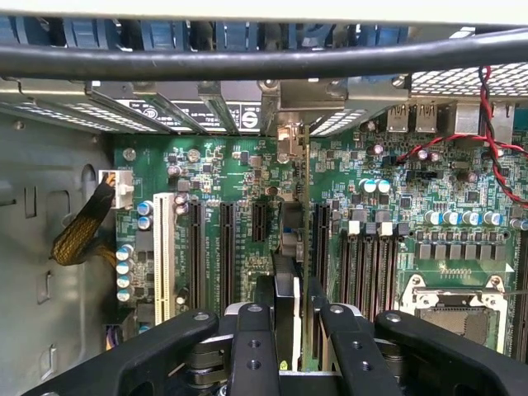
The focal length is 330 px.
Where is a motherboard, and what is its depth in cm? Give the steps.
Location: (417, 237)
Edge pixels: (116, 219), (521, 246)
Apparent span = sqrt((521 - 116)**2 + (246 - 219)**2) = 406 px
True span ~ 27.5 cm
Depth = focal length * true span / apparent span = 330 * 27.5 / 406 = 22.4 cm
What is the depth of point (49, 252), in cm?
16.0
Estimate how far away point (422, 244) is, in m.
0.213
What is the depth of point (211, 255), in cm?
21.7
